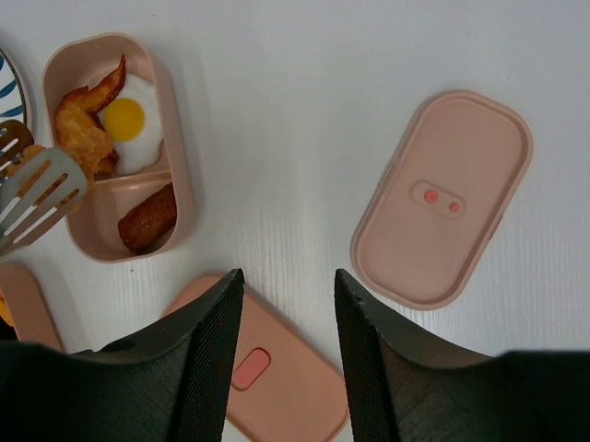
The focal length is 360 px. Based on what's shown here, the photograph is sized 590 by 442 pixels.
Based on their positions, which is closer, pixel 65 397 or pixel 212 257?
pixel 65 397

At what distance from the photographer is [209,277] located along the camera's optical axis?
0.328 meters

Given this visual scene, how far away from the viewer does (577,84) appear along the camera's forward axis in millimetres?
297

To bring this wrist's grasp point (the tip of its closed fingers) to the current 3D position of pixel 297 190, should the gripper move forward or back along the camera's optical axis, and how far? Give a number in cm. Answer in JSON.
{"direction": "forward", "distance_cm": 17.5}

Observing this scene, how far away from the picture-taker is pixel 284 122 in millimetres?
324

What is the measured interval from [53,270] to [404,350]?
0.382 m

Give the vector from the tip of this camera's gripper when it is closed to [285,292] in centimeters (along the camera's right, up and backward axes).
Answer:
(-0.5, -4.2, -17.9)

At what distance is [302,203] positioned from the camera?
32.4cm

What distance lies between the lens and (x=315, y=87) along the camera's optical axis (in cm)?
32.0

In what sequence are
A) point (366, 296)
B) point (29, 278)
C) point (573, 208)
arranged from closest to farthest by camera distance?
point (366, 296), point (573, 208), point (29, 278)

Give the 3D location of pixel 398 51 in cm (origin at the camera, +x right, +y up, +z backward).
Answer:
(9.0, 15.0, -31.1)

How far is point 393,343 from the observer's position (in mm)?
76

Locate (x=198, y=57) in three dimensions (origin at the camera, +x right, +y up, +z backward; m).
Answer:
(-0.088, 0.153, -0.330)

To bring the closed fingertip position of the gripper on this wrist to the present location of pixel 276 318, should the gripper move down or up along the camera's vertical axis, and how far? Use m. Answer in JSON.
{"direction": "down", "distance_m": 0.064}

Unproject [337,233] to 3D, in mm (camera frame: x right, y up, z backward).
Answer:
(38, -8, -321)

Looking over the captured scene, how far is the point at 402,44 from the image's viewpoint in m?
0.311

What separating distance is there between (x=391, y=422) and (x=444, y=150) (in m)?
0.284

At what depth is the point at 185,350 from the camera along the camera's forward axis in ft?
0.231

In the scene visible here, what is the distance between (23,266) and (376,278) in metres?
0.343

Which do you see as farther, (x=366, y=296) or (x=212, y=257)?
(x=212, y=257)

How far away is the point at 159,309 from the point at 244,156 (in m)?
0.165

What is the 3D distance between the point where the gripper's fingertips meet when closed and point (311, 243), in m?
0.176

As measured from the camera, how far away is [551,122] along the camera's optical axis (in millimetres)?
300

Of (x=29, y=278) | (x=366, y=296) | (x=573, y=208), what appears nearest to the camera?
(x=366, y=296)

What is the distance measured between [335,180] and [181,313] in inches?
9.55

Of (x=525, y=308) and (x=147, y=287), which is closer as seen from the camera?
(x=525, y=308)

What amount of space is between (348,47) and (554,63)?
0.173m
